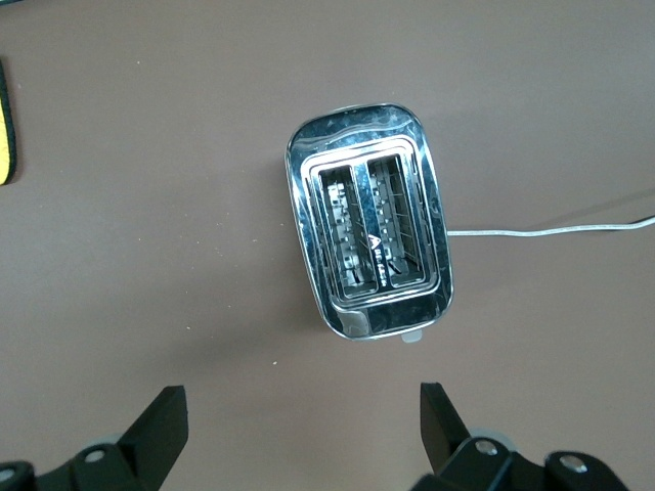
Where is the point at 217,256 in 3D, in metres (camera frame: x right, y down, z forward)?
(-0.170, 0.014, 0.600)

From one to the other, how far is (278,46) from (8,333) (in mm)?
603

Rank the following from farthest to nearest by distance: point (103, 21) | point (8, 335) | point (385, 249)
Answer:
1. point (8, 335)
2. point (103, 21)
3. point (385, 249)

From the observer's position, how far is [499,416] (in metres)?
0.635

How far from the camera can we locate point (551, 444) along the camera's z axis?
2.101ft

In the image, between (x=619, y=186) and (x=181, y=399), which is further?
(x=619, y=186)

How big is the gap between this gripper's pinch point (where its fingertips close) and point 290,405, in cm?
50.7

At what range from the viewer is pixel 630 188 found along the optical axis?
0.592m

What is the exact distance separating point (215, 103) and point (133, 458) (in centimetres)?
54.7

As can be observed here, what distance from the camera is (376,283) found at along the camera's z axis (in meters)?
0.438

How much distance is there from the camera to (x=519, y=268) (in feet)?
1.986

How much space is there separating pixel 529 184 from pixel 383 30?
0.313 m

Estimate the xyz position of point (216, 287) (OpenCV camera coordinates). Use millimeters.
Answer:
(-174, 63, 606)

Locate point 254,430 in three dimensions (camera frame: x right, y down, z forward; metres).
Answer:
(-0.122, 0.295, 0.634)

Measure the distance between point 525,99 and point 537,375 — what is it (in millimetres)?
427

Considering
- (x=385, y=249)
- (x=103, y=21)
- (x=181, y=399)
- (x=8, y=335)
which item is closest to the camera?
(x=181, y=399)

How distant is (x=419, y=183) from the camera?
0.417 metres

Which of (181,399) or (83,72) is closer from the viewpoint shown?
(181,399)

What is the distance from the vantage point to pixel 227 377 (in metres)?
0.623

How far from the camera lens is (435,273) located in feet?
1.412

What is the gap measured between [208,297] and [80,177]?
260 millimetres

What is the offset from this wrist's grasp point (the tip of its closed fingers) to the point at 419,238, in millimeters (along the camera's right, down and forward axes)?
(107, -69, 263)

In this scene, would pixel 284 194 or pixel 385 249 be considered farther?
pixel 284 194

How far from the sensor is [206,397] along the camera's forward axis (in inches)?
24.66

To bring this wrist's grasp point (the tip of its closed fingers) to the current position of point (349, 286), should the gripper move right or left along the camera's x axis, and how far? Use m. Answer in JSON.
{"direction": "right", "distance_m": 0.033}

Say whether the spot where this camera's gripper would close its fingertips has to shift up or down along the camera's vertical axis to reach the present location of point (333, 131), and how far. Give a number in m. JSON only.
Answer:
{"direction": "up", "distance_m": 0.178}

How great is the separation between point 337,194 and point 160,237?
27.9 centimetres
